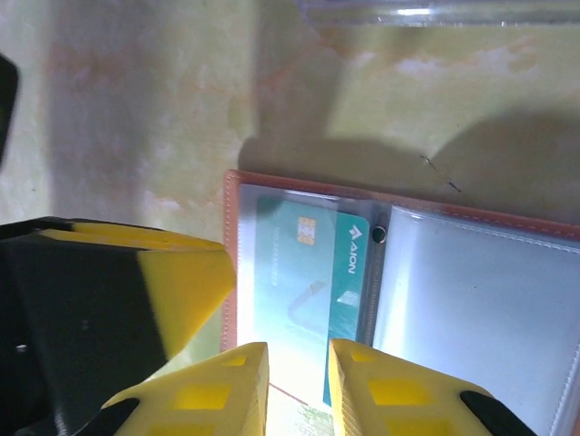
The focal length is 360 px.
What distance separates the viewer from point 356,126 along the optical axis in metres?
0.135

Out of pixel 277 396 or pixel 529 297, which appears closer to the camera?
pixel 529 297

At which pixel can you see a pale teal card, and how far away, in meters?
(293, 263), 0.151 meters

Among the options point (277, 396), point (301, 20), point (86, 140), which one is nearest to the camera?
point (301, 20)

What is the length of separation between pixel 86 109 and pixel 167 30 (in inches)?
4.04

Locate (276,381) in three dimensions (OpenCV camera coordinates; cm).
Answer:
(-0.7, 8.0, 17.3)

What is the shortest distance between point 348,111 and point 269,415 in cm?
16.3

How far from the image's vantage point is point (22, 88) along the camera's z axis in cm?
30.8

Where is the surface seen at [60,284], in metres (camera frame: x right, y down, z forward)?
(-0.065, 0.019, 0.099)

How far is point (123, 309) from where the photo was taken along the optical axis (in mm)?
105

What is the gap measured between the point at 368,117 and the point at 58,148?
0.267m

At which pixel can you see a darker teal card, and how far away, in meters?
(348, 273), 0.136 meters

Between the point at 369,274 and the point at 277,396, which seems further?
the point at 277,396

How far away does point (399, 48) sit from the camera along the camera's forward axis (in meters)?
0.121

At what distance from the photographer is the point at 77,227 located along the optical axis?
14.2 cm

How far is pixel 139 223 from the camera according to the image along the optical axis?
235mm

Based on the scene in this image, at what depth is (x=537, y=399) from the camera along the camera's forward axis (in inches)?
4.09

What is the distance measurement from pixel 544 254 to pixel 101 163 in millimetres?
261

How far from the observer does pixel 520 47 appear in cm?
10.1
